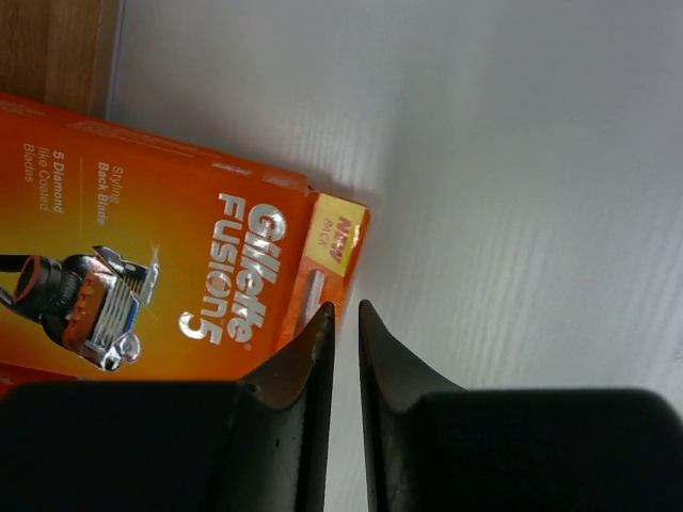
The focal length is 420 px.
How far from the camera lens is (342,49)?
0.15 m

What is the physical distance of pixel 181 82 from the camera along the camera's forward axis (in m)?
0.16

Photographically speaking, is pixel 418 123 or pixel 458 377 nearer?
pixel 418 123

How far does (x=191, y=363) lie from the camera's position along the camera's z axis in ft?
0.55

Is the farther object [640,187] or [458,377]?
[458,377]

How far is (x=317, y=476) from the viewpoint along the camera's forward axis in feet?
0.29

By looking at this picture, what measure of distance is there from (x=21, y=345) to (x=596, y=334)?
231mm

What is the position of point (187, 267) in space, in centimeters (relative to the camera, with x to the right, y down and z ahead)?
(-5.9, 0.3, 15.3)

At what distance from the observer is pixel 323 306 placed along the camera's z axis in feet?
0.45

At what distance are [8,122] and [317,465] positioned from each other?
0.14 metres

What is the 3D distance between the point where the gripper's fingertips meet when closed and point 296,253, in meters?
0.03

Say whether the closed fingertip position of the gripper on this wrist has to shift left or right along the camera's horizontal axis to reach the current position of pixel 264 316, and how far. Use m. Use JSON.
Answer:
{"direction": "left", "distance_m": 0.031}

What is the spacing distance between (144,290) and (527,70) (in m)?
0.16

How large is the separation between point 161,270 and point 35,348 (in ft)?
0.21

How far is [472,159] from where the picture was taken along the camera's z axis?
0.510ft

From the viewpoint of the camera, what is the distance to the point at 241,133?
0.17 meters

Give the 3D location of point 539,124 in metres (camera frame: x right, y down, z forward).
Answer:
(0.068, -0.048, 0.148)

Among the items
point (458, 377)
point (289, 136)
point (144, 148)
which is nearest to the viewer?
point (144, 148)

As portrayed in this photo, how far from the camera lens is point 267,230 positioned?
0.487ft

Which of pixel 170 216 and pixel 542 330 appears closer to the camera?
pixel 170 216

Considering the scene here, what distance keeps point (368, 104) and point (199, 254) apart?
0.273 ft

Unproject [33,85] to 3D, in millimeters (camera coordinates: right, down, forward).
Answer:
(-119, -65, 156)

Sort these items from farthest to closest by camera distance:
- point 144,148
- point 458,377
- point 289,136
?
point 458,377
point 289,136
point 144,148

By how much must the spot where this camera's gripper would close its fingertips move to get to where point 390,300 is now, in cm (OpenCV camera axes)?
(2.0, -0.1, 2.9)

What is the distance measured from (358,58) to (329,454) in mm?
183

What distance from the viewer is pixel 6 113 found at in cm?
13.5

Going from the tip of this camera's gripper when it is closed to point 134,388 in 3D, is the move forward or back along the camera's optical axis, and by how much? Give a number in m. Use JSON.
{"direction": "back", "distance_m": 0.115}
